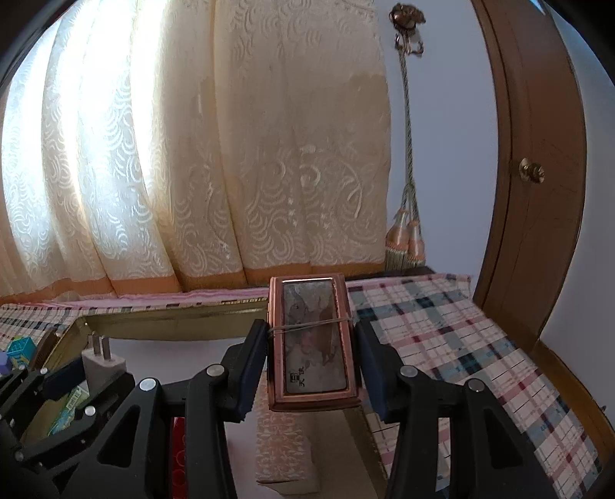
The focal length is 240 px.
the copper-framed picture box at pixel (313, 342) distance from viewpoint - 4.2 inches
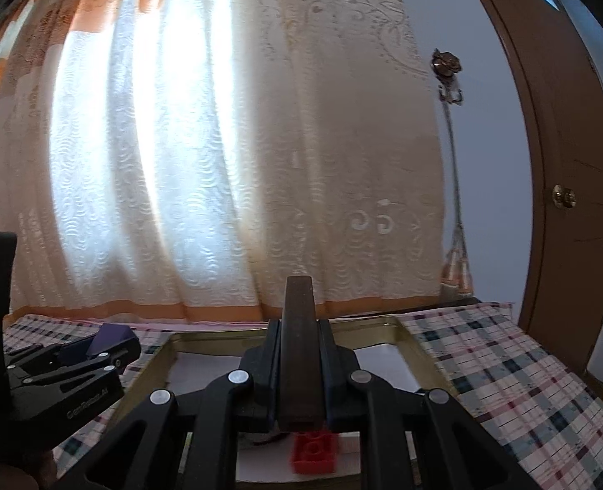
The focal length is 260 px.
the red brick at pixel (314, 451) distance from viewpoint - 5.6 inches
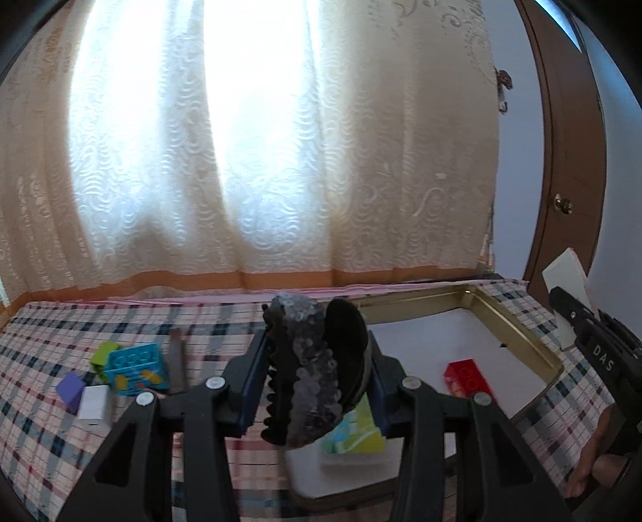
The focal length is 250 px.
the yellow-green box at pixel (353, 438) distance from viewpoint - 5.6 inches
